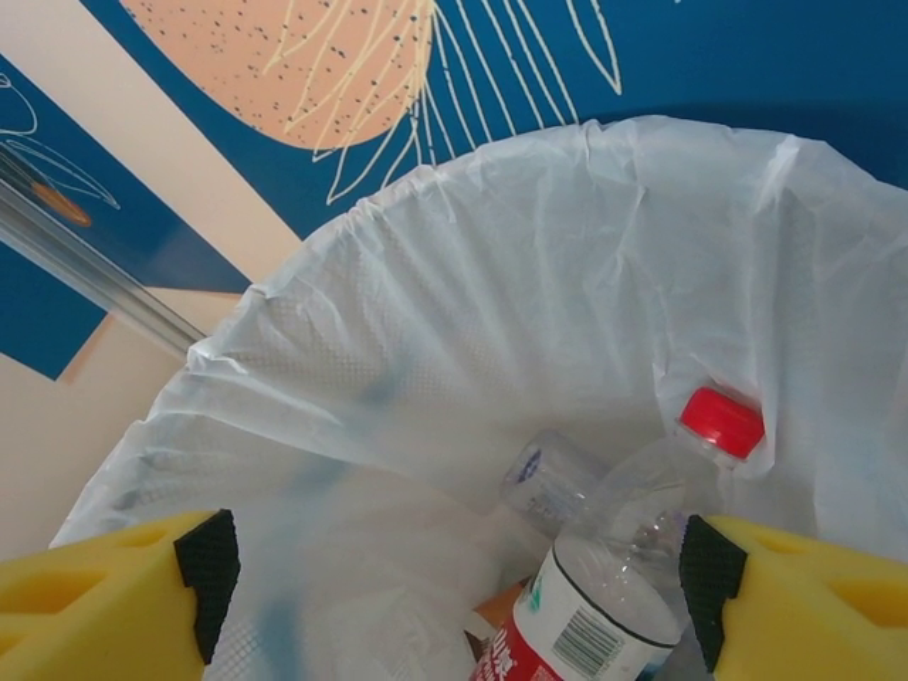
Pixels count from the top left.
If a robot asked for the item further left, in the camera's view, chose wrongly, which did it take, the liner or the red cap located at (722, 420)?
the red cap
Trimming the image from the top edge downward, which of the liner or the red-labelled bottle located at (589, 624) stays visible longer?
the red-labelled bottle
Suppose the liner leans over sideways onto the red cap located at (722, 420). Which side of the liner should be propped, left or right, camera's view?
right
